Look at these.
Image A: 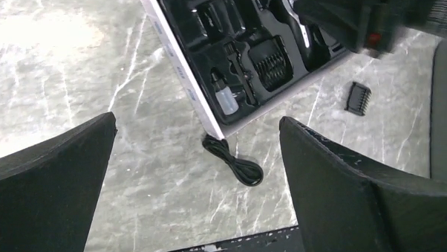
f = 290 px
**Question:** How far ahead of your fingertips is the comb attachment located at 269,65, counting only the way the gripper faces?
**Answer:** Roughly 17.5 centimeters.

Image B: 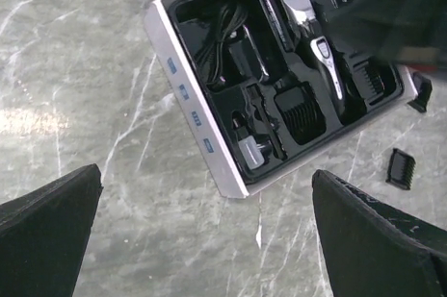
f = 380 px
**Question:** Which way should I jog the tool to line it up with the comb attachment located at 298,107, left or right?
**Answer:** Right.

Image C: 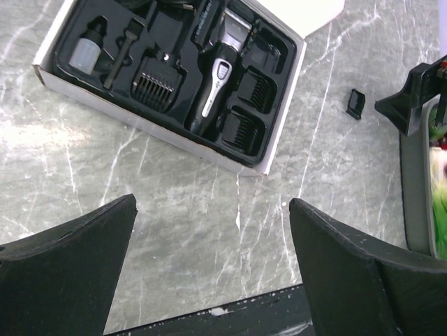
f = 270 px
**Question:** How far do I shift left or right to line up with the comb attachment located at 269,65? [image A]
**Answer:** Right: 8.1 centimeters.

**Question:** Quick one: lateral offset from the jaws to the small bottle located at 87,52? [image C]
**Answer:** Left: 13.0 centimeters.

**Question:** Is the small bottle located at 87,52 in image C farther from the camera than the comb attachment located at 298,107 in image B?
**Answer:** No.

